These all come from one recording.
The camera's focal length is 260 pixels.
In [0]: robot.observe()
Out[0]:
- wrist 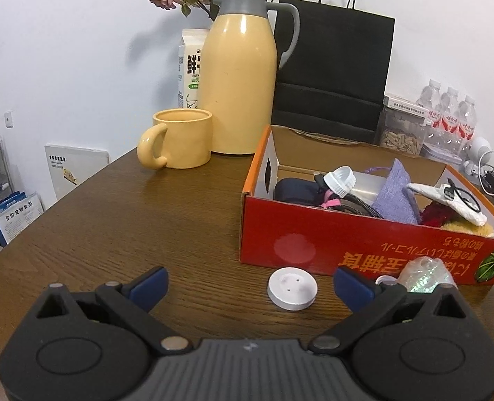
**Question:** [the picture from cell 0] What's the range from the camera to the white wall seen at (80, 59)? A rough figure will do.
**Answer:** 0.68 m

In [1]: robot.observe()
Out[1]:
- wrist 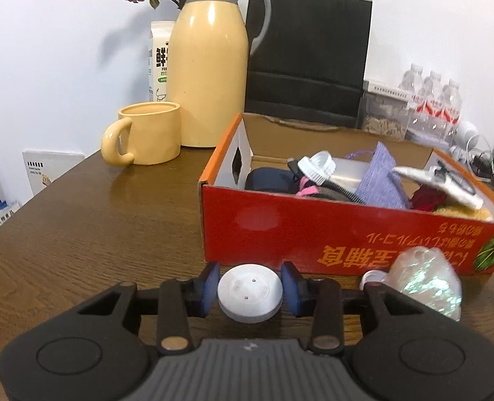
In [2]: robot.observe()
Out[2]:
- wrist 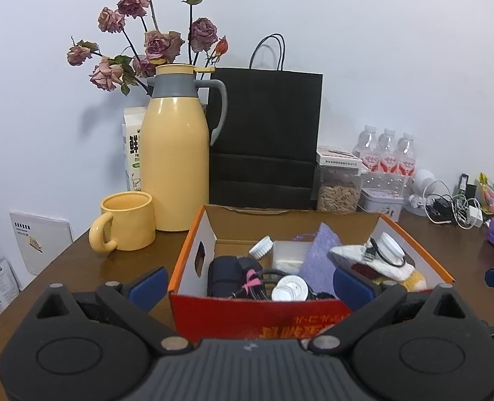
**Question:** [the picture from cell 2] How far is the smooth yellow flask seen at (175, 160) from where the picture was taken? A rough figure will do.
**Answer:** 0.44 m

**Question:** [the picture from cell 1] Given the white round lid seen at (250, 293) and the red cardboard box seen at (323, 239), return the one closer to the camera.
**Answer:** The white round lid

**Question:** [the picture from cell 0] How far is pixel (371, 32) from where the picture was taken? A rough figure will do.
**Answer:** 0.41 m

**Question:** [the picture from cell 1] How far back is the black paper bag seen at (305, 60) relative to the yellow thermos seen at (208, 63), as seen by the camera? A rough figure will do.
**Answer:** 0.10 m

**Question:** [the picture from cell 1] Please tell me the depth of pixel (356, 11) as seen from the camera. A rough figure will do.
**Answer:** 0.38 m

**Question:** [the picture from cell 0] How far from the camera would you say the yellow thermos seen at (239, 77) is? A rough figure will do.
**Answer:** 0.39 m

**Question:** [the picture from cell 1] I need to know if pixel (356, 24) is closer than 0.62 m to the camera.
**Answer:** Yes

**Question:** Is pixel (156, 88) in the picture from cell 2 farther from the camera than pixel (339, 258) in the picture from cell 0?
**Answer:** Yes

